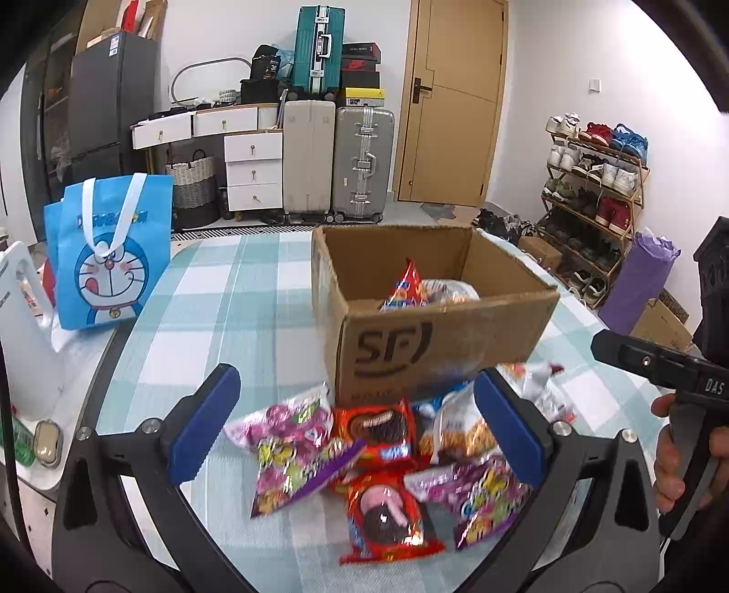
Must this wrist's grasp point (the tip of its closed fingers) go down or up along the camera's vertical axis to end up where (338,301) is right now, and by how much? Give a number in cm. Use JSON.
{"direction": "up", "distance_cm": 2.4}

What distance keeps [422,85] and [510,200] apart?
1.41 m

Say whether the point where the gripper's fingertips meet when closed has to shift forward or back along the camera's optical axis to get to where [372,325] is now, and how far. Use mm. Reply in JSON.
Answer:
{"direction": "forward", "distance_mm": 38}

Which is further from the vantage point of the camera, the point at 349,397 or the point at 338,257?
the point at 338,257

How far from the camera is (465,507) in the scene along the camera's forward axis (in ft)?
0.39

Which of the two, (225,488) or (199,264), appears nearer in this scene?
(225,488)

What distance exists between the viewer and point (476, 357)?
0.21 meters

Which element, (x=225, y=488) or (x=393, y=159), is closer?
(x=225, y=488)

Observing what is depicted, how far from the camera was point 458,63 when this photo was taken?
1895mm

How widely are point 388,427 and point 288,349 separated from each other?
140 mm

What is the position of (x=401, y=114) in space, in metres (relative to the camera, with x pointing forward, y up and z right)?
(2.116, 1.493, 0.396)

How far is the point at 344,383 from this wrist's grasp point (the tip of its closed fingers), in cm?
7.5

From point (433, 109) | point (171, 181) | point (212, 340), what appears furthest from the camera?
point (433, 109)

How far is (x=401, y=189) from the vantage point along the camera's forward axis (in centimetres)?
251.7

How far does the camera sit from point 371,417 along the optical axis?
19.7 cm

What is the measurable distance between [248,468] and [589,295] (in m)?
1.78

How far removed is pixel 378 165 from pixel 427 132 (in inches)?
38.35

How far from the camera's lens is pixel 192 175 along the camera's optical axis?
1471mm

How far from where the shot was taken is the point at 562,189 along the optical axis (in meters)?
1.44

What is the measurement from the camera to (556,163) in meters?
1.40

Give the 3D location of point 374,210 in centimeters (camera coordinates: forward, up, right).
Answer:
(188.0, 51.4, 12.5)

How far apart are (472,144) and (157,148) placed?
2.83 meters

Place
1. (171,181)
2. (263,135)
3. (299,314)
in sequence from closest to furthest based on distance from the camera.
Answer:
(299,314), (171,181), (263,135)

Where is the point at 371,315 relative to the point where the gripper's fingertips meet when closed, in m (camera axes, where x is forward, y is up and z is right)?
(0.035, 0.017, 0.009)

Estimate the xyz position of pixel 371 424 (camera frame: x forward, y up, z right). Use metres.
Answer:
(0.191, -0.105, 0.012)

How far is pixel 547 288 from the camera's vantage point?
0.21 m

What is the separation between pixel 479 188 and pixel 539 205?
79.8cm
